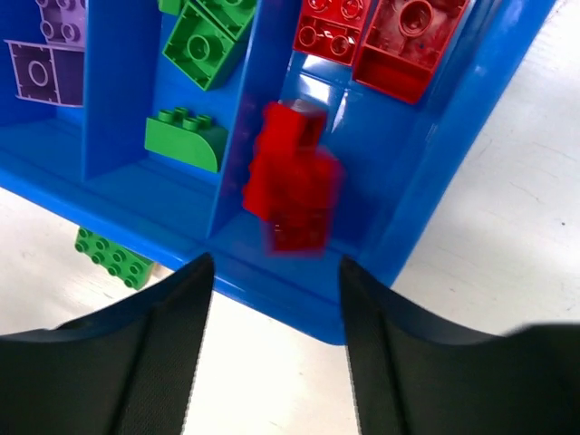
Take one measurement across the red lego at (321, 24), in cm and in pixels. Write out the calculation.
True span ≈ 2.9 cm
Edges: (299, 20), (360, 33)
Apparent span = √((360 − 299)² + (33 − 20)²) = 62 px
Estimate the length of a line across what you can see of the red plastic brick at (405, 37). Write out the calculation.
True span ≈ 3.1 cm
Edges: (371, 23), (443, 54)
Apparent span = √((443 − 371)² + (54 − 23)²) = 78 px
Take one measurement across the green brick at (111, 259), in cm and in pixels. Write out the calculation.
True span ≈ 6.4 cm
Edges: (76, 242), (148, 278)
Apparent span = √((148 − 76)² + (278 − 242)²) = 80 px
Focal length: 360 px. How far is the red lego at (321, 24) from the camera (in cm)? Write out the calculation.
Depth = focal length × true span ÷ apparent span = 360 × 2.9 ÷ 62 = 16.8 cm
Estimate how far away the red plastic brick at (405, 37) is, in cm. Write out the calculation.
Depth = focal length × true span ÷ apparent span = 360 × 3.1 ÷ 78 = 14.3 cm
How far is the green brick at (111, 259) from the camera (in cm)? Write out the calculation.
Depth = focal length × true span ÷ apparent span = 360 × 6.4 ÷ 80 = 28.8 cm
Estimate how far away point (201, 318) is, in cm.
13.0
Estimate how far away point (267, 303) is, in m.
0.17
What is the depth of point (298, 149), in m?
0.18
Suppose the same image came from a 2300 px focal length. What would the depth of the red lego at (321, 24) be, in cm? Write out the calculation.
Depth = focal length × true span ÷ apparent span = 2300 × 2.9 ÷ 62 = 107.6 cm
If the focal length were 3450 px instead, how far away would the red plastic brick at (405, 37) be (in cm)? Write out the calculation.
Depth = focal length × true span ÷ apparent span = 3450 × 3.1 ÷ 78 = 137.1 cm
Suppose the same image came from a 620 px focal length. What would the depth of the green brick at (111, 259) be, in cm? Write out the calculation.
Depth = focal length × true span ÷ apparent span = 620 × 6.4 ÷ 80 = 49.6 cm
